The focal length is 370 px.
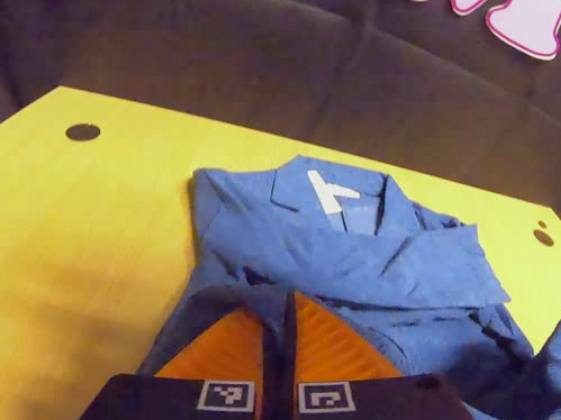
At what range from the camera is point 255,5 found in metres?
0.435

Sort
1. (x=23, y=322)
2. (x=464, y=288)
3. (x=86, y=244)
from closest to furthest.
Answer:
(x=23, y=322) < (x=86, y=244) < (x=464, y=288)

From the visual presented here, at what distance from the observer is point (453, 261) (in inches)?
15.50

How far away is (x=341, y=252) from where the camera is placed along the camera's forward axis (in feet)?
1.209

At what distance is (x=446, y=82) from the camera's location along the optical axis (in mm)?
501

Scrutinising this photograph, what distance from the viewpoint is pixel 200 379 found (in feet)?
0.302

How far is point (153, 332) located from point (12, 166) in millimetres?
300

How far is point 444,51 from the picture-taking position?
0.457 m

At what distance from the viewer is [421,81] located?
50.7cm

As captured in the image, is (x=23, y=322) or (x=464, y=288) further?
(x=464, y=288)

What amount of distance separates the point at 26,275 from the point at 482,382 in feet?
1.455

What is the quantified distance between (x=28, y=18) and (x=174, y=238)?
55.1cm

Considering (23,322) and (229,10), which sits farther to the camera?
(229,10)

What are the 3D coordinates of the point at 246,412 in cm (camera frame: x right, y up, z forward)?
(-0.8, -5.4, 7.2)

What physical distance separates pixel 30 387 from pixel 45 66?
0.633 m

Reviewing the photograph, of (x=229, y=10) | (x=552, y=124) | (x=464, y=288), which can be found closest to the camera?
(x=464, y=288)

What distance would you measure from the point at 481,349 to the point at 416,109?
1.422 feet

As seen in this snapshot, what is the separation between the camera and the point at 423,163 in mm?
643

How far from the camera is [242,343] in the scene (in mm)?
113

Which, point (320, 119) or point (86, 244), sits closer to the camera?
point (86, 244)

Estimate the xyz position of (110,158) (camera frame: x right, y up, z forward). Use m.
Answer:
(-0.222, 0.071, 0.427)

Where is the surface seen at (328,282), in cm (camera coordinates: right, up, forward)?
(4.4, -7.7, 32.5)

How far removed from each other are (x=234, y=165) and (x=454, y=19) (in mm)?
414
